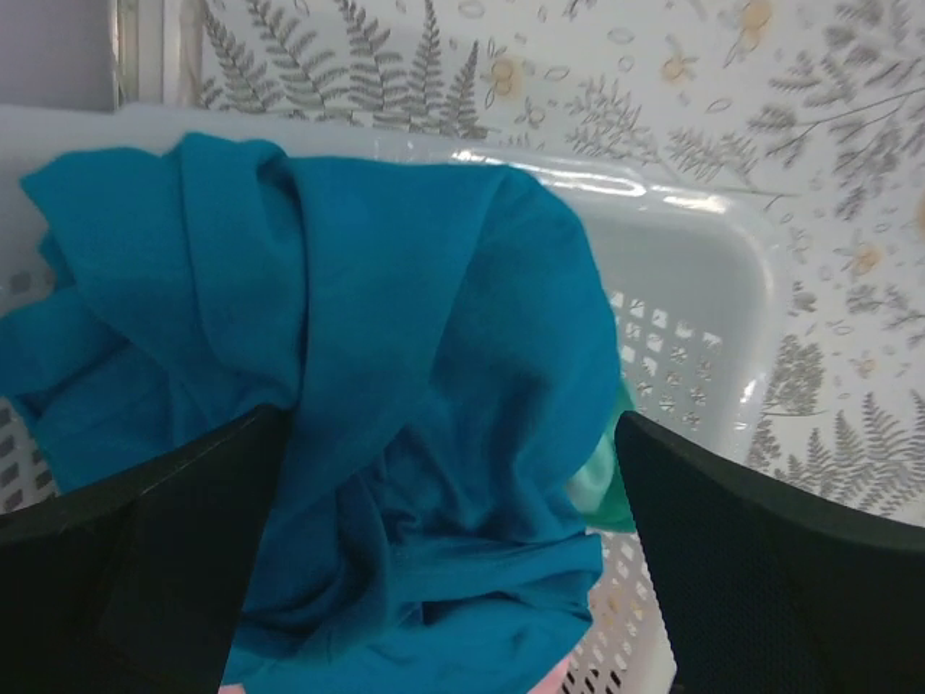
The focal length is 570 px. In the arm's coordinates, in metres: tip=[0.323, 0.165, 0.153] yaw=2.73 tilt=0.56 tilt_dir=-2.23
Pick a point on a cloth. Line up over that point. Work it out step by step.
Cloth: pixel (419, 307)
Going straight down, the gripper lands at: (443, 414)
Gap right in the image ≈ -0.007 m
Gap up in the image ≈ 0.031 m
Image right, in the arm's axes = (cos(yaw), sin(yaw)) = (cos(2.73), sin(2.73)) = (-0.916, 0.400)
Image up, in the arm's axes = (-sin(yaw), cos(yaw)) = (-0.400, -0.916)
Move = gap right · image right + gap up · image up = -0.007 · (-0.916, 0.400) + 0.031 · (-0.400, -0.916) = (-0.006, -0.031) m
Target = tip + move = (0.323, 0.165) + (-0.006, -0.031) = (0.317, 0.134) m
Length of the move = √((-0.006)² + (-0.031)²) = 0.032 m
Lined up to begin with (within 0.02 m)? 0.032 ≥ 0.02, so no
